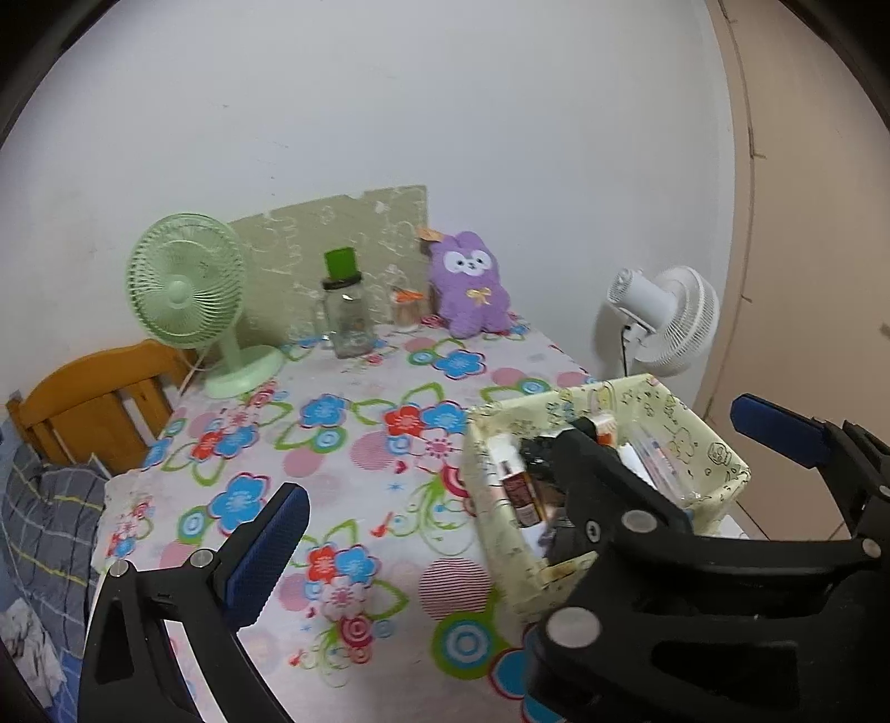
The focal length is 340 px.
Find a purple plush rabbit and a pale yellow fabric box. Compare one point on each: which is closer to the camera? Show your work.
Purple plush rabbit: pixel (474, 302), depth ≈ 60.1 cm
Pale yellow fabric box: pixel (533, 585), depth ≈ 15.3 cm
Comparison: 15.3 < 60.1
Answer: pale yellow fabric box
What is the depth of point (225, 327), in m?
0.449
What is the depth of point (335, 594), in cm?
23.6
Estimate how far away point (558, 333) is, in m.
0.863
